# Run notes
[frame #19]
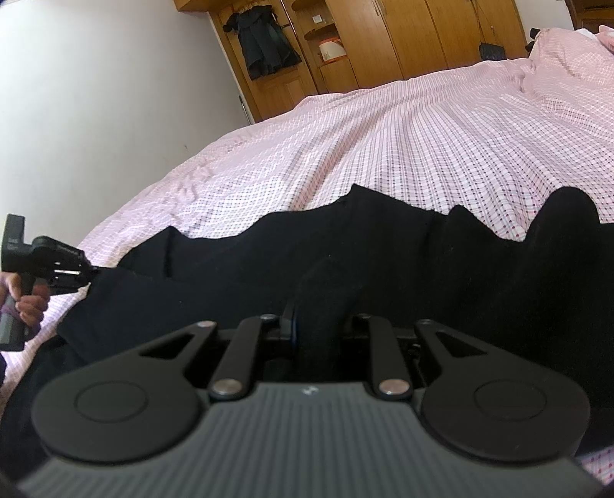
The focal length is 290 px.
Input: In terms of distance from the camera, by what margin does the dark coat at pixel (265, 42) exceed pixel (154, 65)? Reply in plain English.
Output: About 1.7 ft further away.
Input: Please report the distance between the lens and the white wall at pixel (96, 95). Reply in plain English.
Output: Approximately 5.5 ft.
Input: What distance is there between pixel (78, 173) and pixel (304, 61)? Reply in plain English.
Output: I'd say 9.0 ft.
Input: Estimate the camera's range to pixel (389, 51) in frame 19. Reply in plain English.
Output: I'd say 6.6 ft.
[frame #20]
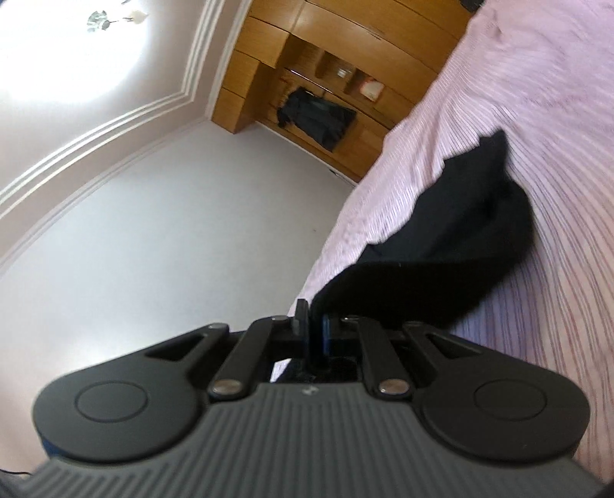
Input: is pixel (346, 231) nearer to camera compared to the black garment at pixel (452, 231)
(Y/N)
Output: N
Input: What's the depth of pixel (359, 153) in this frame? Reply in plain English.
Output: About 13.0 ft.
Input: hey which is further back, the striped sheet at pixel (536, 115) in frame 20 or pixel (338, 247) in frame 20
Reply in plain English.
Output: It would be pixel (338, 247) in frame 20.
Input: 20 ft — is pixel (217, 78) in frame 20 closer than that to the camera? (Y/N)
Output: Y
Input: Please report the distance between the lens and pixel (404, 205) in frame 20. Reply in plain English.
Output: The camera is 2.0 ft from pixel (404, 205) in frame 20.
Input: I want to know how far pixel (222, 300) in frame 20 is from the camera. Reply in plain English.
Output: It's about 7.9 ft away.
